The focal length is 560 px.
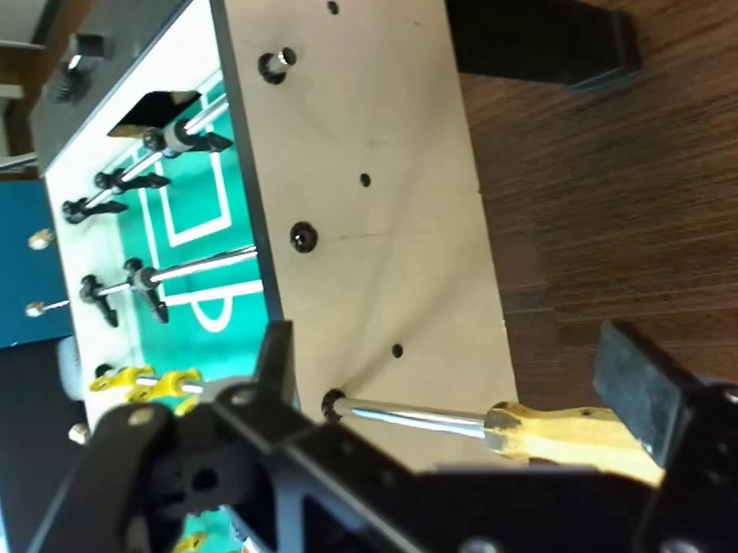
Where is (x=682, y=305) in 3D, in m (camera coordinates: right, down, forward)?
(0.580, 0.054, 1.082)

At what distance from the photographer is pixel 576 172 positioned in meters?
1.192

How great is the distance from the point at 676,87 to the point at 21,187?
5.092ft

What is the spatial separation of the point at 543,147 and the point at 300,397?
37.81 inches

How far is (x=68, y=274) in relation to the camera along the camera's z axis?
931 millimetres

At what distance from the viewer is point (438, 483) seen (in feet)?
0.281

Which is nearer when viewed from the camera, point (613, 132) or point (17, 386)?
point (613, 132)

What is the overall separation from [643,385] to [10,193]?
1683mm

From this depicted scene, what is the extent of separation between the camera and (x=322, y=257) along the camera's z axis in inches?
19.17

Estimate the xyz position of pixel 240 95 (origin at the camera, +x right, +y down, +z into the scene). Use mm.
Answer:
(-105, -147, 452)

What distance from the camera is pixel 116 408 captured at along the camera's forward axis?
108mm

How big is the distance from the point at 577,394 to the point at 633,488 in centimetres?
124.0

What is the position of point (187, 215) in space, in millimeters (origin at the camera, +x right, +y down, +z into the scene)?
(-242, -82, 740)

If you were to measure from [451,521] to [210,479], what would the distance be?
2.33 inches

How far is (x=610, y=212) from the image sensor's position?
3.789 ft

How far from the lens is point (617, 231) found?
1150 mm

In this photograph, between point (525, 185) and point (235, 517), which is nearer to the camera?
point (235, 517)

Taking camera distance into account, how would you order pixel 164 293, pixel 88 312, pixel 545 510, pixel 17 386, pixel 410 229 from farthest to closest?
pixel 17 386 → pixel 88 312 → pixel 164 293 → pixel 410 229 → pixel 545 510

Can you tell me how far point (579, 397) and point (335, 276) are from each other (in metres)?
0.932

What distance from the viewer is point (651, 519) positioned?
0.077 m

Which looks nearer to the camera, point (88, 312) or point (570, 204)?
point (88, 312)

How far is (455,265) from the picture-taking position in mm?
602

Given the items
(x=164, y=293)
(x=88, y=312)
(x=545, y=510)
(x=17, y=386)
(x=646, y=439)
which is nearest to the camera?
(x=545, y=510)
